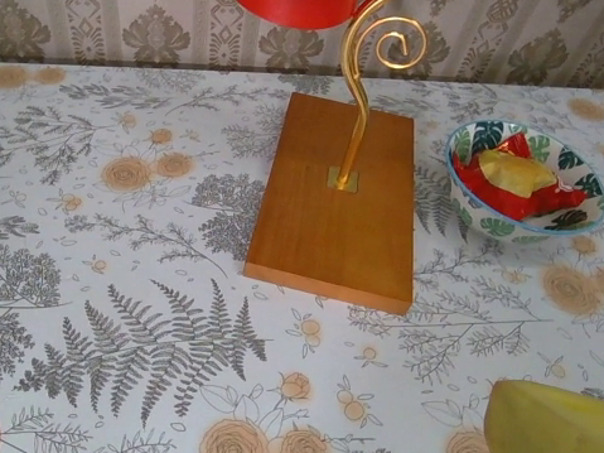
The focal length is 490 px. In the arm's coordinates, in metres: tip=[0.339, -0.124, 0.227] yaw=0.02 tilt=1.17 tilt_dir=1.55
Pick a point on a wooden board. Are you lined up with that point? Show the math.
Wooden board: pixel (334, 205)
Where the gripper would land if it went straight down: below the image
Error right in the image ≈ 0.099 m
Error up in the image ≈ 0.237 m
Image right, in the arm's axes = (cos(yaw), sin(yaw)) = (cos(0.02), sin(0.02)) = (1.000, 0.020)
Image up, in the arm's axes = (-sin(yaw), cos(yaw)) = (-0.020, 1.000)
Move = error right × image right + error up × image up = 0.099 × (1.000, 0.020) + 0.237 × (-0.020, 1.000) = (0.094, 0.239) m
Target = tip + move = (0.339, -0.124) + (0.094, 0.239) = (0.433, 0.115) m
Length of the move = √(0.094² + 0.239²) = 0.257 m
Lined up (within 0.02 m)? 0.257 ≥ 0.02, so no
